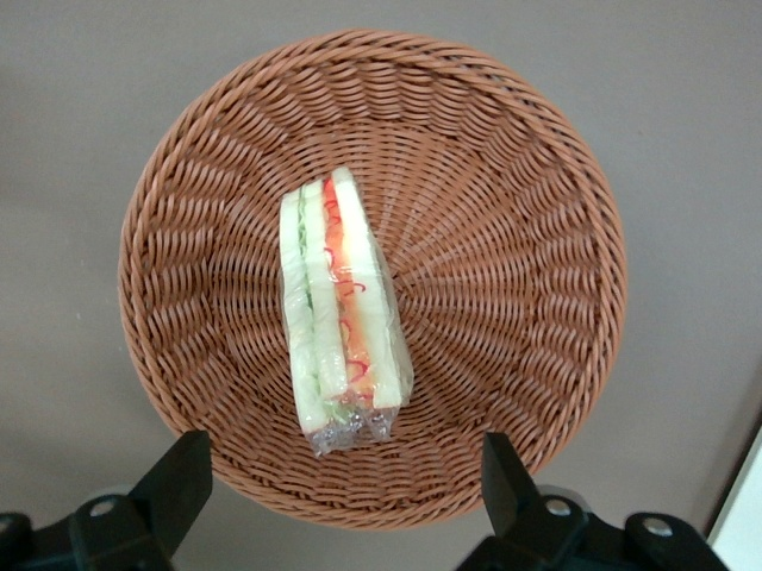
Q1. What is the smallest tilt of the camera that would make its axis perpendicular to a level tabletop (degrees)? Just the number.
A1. 10

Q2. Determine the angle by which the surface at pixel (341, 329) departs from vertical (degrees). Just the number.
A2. 46

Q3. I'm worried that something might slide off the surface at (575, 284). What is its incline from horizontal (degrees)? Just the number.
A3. 65

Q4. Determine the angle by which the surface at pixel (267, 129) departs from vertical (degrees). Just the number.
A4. 29

